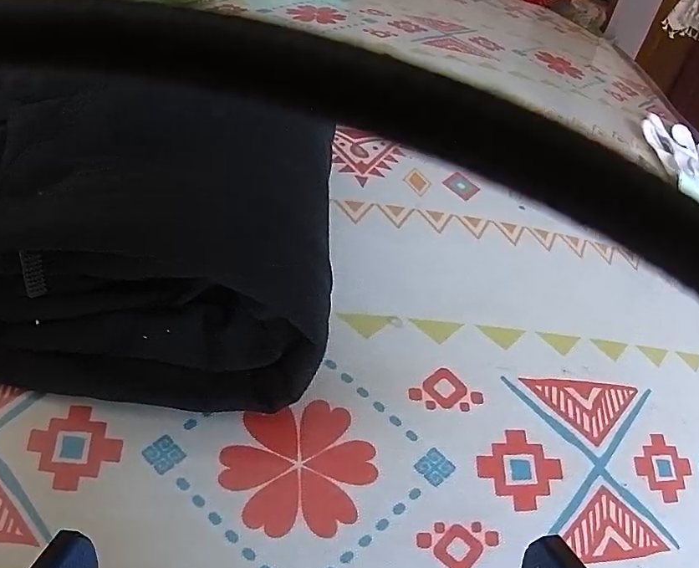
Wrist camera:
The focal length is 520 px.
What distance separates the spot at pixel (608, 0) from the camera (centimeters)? Approximately 262.3 centimeters.
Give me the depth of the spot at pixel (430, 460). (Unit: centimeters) 18.1 centimeters, roughly.
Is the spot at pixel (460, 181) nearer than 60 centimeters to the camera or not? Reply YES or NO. YES
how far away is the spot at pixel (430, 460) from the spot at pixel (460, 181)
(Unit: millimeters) The distance is about 175 millimeters.
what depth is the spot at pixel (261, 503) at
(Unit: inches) Roughly 6.3 inches from the viewpoint.
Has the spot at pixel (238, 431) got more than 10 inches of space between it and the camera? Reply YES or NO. NO
